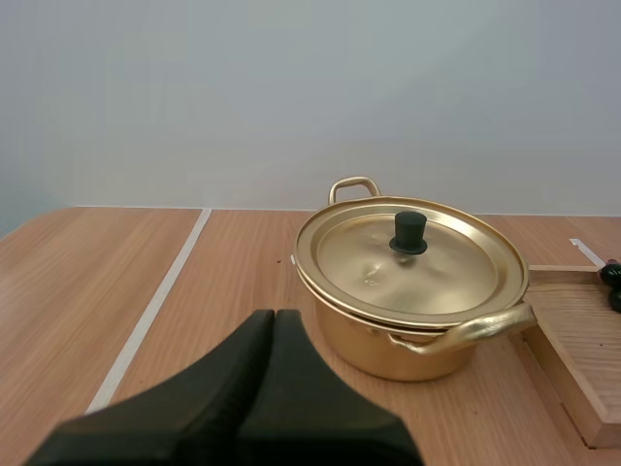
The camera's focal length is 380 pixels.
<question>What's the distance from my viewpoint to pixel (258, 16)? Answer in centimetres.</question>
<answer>38.2 cm</answer>
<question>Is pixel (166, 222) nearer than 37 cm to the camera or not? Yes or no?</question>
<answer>No</answer>
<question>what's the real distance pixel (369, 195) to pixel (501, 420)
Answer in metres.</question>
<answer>0.301 m</answer>
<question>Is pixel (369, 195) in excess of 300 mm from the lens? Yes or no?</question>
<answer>Yes</answer>
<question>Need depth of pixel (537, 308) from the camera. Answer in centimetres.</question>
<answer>32.6 cm</answer>
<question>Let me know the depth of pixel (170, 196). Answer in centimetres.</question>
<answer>49.6 cm</answer>
